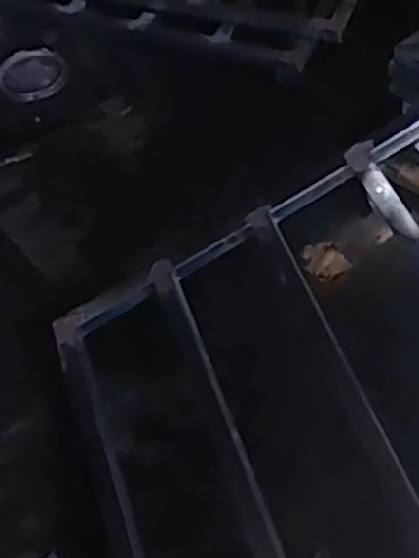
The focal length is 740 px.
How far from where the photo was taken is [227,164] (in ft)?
3.013

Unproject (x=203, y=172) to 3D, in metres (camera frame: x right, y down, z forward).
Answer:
(-0.007, -0.128, 0.889)

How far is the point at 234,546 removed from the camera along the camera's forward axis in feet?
2.035

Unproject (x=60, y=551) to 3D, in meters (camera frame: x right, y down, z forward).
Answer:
(-0.124, 0.230, 0.643)

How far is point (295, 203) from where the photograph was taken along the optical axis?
70.2cm

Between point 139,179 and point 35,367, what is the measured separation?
248 mm

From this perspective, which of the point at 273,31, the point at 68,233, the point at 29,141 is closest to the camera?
the point at 68,233

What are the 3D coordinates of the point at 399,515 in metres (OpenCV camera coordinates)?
(0.163, 0.202, 0.621)

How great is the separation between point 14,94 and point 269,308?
0.491 metres

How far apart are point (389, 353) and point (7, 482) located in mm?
377

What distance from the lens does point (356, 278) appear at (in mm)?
776

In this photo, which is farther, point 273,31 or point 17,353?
point 273,31

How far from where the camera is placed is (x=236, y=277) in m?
0.708

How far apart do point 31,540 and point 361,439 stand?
29.8 cm

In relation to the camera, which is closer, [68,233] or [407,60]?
[407,60]

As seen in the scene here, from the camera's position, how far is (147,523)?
2.103 feet

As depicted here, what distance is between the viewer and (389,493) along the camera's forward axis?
24.78 inches

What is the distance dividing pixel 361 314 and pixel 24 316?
0.342m

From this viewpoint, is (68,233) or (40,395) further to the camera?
(68,233)

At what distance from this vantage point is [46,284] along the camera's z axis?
788 millimetres

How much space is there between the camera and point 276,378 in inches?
26.88

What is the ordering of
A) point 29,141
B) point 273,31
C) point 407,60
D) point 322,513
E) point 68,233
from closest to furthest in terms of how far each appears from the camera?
point 322,513 → point 407,60 → point 68,233 → point 29,141 → point 273,31

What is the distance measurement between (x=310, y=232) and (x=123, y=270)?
213 mm
